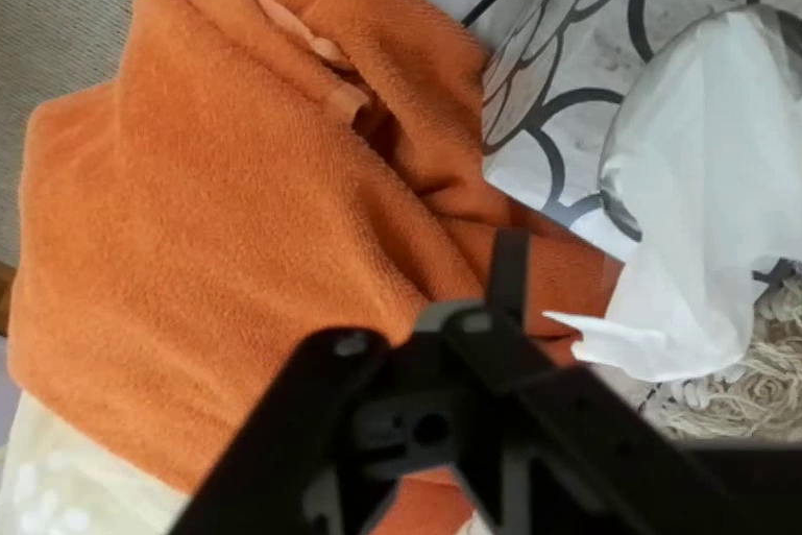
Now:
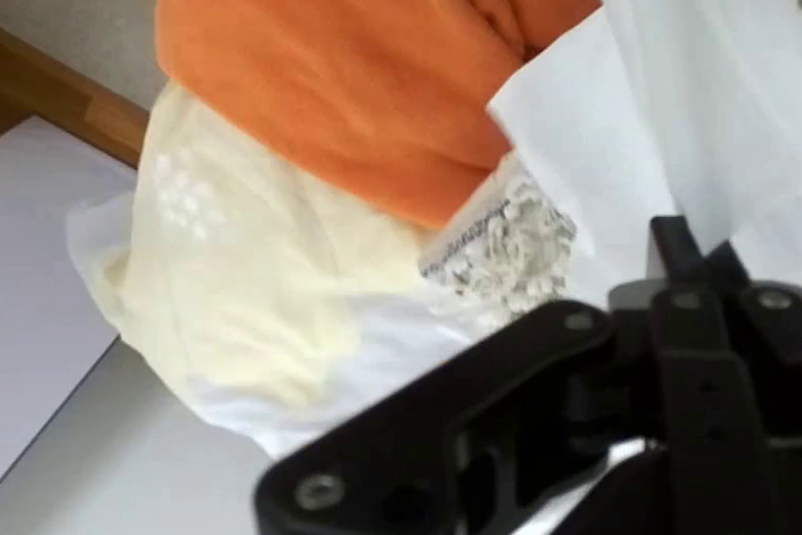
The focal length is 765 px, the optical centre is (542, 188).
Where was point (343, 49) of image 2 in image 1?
[254, 366]
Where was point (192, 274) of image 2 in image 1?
out of view
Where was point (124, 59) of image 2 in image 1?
hidden
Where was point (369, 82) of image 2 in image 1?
hidden
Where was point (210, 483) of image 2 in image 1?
out of view
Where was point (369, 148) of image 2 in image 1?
hidden
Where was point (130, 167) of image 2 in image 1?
hidden
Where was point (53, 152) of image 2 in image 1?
out of view
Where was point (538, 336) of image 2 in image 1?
on the gripper
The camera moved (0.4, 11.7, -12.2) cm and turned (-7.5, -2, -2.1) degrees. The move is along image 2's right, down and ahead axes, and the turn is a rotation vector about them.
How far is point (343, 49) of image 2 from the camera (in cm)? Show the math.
Same point in image 1: (254, 366)
Lens distortion: small
Without the rotation = (254, 366) rotated by (7.5, 2, 2.1) degrees = (285, 252)
Shift in y = 252 - 49 = 203 px
Pixels from centre = 252 - 188 = 64 px
Depth = (focal length · move down - pixels from centre · move ahead) / shift = (765 · 11.7 - 64 · (-12.2)) / 203 = (8950.5 - (-780.8)) / 203 = 9731.3 / 203 = 47.9 cm
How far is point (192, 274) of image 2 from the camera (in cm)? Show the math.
Same point in image 1: out of view, so can't triangulate
Estimated depth ≈ 61.5 cm
